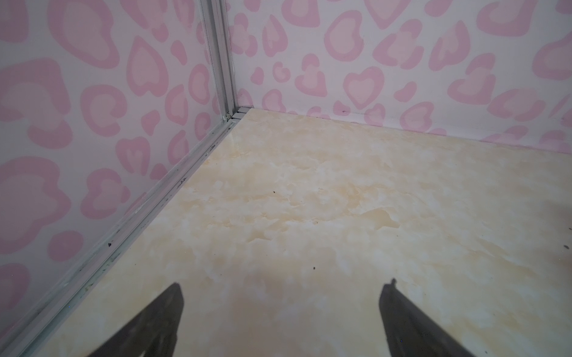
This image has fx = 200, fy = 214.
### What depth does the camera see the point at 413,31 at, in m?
Approximately 0.336 m

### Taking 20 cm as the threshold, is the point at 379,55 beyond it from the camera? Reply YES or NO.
YES

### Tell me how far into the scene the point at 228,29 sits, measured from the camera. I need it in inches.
Approximately 15.8 in

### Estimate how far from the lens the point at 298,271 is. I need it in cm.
Approximately 20.2 cm

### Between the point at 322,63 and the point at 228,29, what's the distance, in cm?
Approximately 19.8 cm

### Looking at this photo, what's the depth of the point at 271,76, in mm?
Approximately 440 mm

